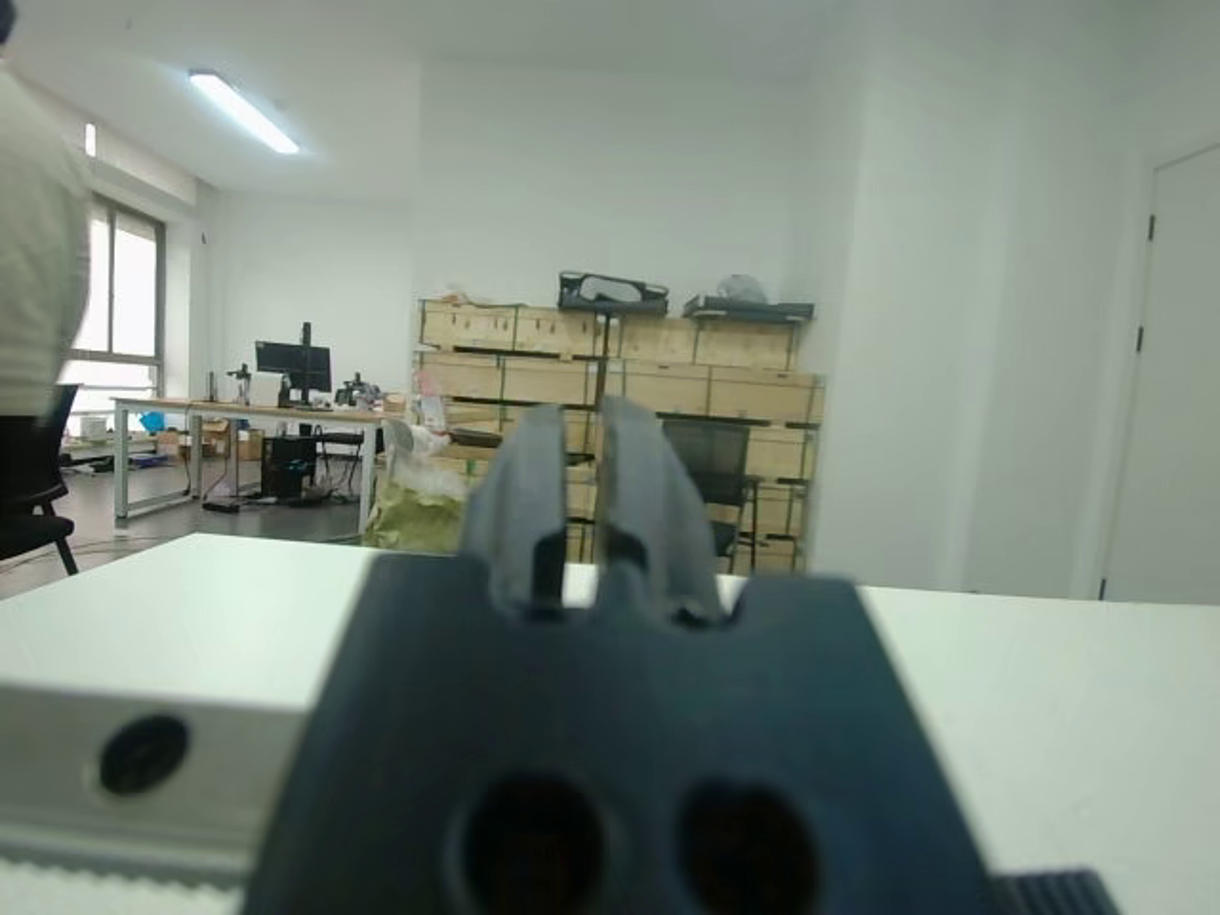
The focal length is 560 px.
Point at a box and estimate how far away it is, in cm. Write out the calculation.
Pixel: (744, 391)
Edge pixels: (712, 391), (814, 399)
Apparent span = sqrt((814 - 712)^2 + (399 - 391)^2) = 102 px
Actual span: about 43.3 cm
Distance from the camera = focal length * actual span / apparent span = 560 * 43.3 / 102 = 237.7 cm
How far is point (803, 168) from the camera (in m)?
2.736
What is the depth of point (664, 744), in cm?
4.9
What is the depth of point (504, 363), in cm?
275.1
